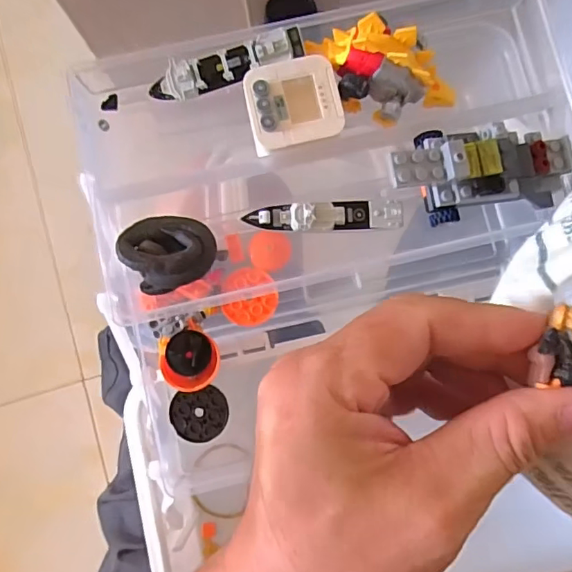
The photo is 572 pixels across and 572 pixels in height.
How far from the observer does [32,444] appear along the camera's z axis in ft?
3.025

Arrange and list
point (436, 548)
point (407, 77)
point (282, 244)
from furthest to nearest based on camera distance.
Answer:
point (282, 244) → point (407, 77) → point (436, 548)

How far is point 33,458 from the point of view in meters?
0.924

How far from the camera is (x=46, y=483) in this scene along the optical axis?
36.84 inches

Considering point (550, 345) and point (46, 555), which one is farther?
point (46, 555)

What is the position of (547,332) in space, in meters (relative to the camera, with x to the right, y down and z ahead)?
(0.088, 0.016, 0.176)

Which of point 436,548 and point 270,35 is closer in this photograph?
point 436,548

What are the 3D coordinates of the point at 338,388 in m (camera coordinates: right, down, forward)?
(0.016, 0.031, 0.160)

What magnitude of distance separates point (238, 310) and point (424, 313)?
13.4 cm

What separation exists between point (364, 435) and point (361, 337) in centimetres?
3.0

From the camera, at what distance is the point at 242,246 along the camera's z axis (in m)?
0.287

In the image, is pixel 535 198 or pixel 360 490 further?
pixel 535 198

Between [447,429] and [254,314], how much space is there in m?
0.135

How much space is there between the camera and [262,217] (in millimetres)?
248

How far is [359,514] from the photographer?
159 mm

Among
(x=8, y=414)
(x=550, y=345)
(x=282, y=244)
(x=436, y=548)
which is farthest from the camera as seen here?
(x=8, y=414)

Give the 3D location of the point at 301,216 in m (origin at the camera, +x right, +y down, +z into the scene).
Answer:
(0.007, -0.033, 0.245)

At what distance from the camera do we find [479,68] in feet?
1.063

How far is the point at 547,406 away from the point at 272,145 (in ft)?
0.507

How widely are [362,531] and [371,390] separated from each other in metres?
0.042

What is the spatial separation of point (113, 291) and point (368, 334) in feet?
0.412

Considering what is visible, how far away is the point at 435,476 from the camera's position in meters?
0.161

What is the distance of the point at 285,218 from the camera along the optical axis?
0.818 feet
